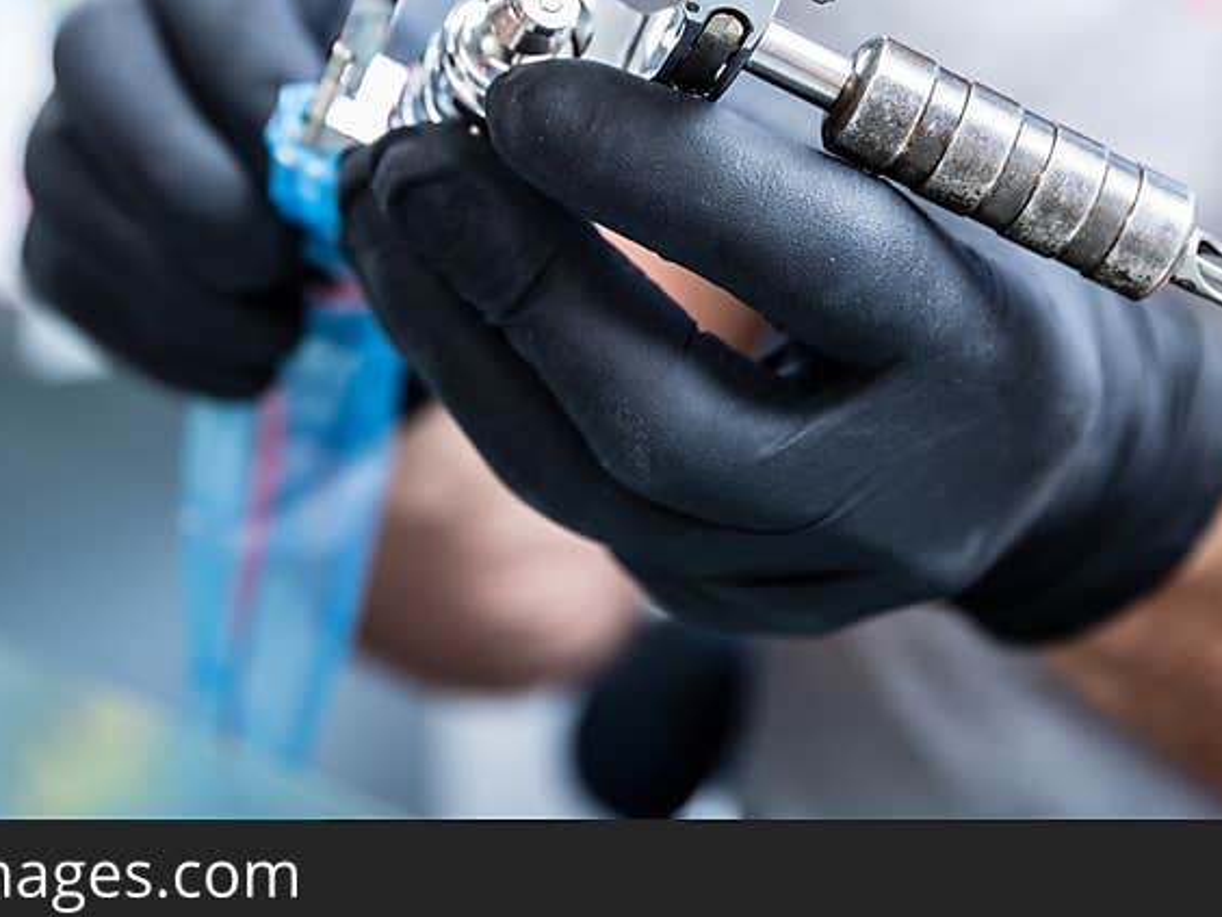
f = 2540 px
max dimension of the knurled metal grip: 6.0 centimetres
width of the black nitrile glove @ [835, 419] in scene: 8.7 centimetres
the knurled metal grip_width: 1.9 centimetres
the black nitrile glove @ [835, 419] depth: 45.7 centimetres
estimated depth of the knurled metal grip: 40.1 centimetres
